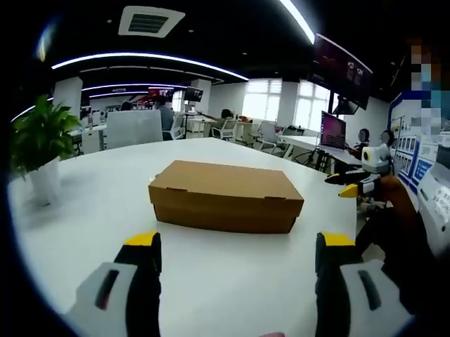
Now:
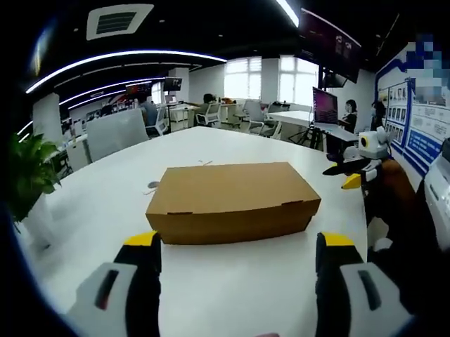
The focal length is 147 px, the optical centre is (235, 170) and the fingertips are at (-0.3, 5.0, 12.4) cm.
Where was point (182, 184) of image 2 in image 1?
[185, 171]
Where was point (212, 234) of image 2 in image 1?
[202, 216]
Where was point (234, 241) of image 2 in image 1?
[223, 229]
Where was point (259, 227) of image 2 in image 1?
[244, 219]
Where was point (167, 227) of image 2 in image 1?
[164, 202]
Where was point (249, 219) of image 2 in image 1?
[237, 208]
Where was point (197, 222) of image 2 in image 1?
[190, 201]
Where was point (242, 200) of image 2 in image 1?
[232, 189]
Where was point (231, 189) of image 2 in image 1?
[225, 181]
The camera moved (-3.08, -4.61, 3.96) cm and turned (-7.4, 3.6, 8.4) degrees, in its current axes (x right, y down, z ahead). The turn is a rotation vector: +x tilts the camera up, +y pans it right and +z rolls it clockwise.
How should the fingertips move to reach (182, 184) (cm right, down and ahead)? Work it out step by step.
Same point in image 1: (185, 171)
Lens distortion: small
With the camera's turn undone = (185, 171) rotated by (7.4, -3.6, -8.4) degrees = (174, 160)
Disparity in y = 160 − 184 = -24 px
Pixels from centre = 160 − 170 = -10 px
Depth = (focal length × move down − pixels from centre × move ahead) ÷ disparity = (147 × (-4.61) − (-10) × 3.96) ÷ (-24) = (-677.67 − (-39.6)) ÷ (-24) = -638.07 ÷ (-24) = 26.6 cm
Right of the camera ≈ -10.0 cm
Down from the camera ≈ 2.6 cm
From the fingertips = (right, down, depth) − fingertips = (-10.0, 2.6, 26.6) − (-0.3, 5.0, 12.4) = (-9.7, -2.4, 14.2) cm
Between the fingers? no
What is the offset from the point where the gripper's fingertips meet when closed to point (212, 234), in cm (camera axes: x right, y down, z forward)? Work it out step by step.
Same point in image 1: (202, 216)
Lens distortion: small
With the camera's turn undone = (202, 216) rotated by (7.4, -3.6, -8.4) degrees = (199, 201)
Disparity in y = 201 − 234 = -33 px
Pixels from centre = 201 − 170 = 31 px
Depth = (focal length × move down − pixels from centre × move ahead) ÷ disparity = (147 × (-4.61) − 31 × 3.96) ÷ (-33) = (-677.67 − 122.76) ÷ (-33) = -800.43 ÷ (-33) = 24.3 cm
Right of the camera ≈ -4.0 cm
Down from the camera ≈ 11.3 cm
From the fingertips = (right, down, depth) − fingertips = (-4.0, 11.3, 24.3) − (-0.3, 5.0, 12.4) = (-3.7, 6.3, 11.9) cm
Between the fingers? no
